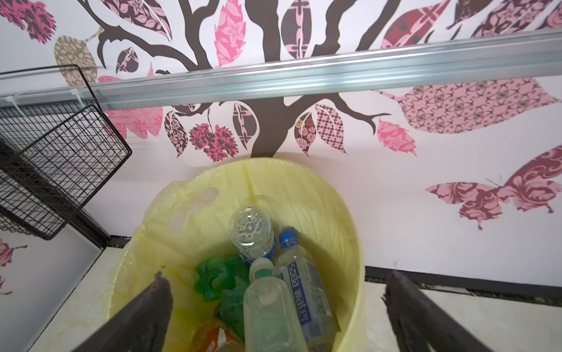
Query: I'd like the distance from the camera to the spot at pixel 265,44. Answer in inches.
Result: 9.9 inches
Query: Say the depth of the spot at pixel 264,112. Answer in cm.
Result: 32.0 centimeters
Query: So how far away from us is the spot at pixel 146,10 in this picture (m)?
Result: 0.244 meters
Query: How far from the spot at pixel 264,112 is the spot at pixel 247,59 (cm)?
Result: 7.3 centimeters
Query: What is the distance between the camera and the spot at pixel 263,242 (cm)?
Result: 32.3 centimeters
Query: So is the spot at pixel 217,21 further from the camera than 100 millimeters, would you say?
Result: yep
